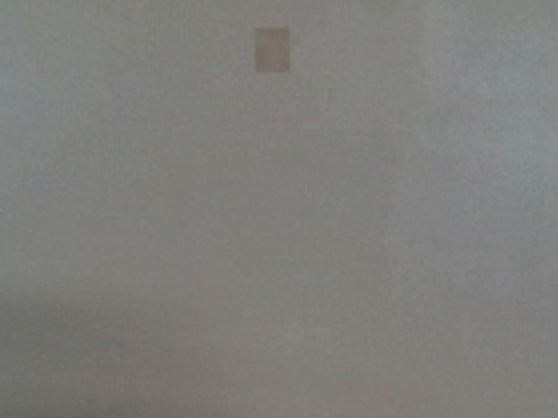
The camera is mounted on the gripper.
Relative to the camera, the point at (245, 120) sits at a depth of 52.2 centimeters.
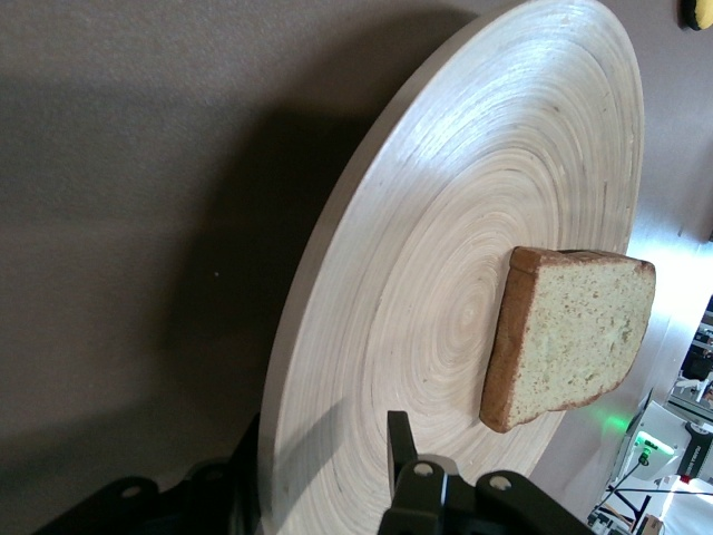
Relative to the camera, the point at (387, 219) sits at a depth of 13.6 centimeters.
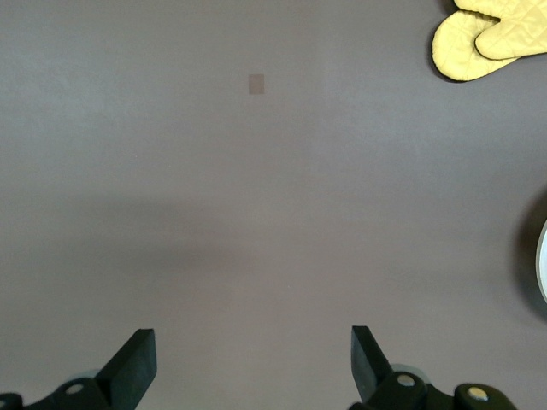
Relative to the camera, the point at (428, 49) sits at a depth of 49.8 centimeters.
